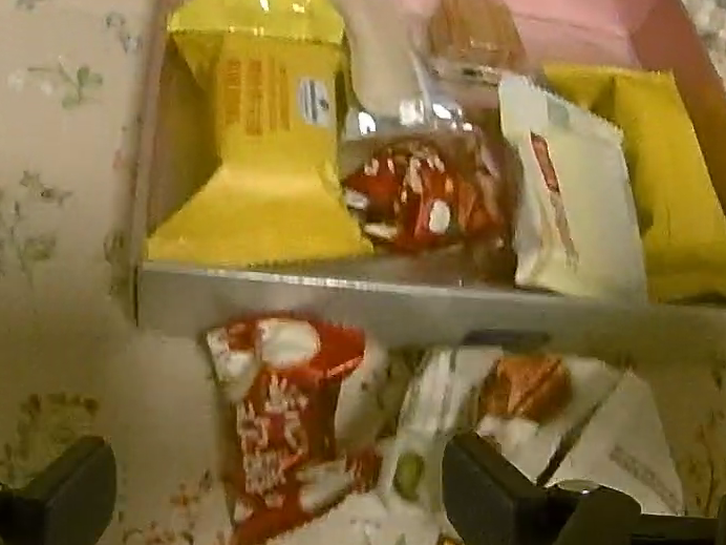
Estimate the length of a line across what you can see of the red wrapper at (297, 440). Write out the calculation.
Real size ≈ 6.3 cm
Endpoints: (281, 316), (308, 520)
Size in the image = √((308 - 281)² + (520 - 316)²) = 206 px
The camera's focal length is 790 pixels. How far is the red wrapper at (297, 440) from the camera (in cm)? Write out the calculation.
Depth = focal length · real size / size in the image = 790 · 6.3 / 206 = 24.2 cm
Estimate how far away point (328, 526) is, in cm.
24.3
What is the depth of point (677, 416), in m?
0.28
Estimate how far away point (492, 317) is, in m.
0.25
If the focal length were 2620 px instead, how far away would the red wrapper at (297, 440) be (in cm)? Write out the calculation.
Depth = focal length · real size / size in the image = 2620 · 6.3 / 206 = 80.1 cm
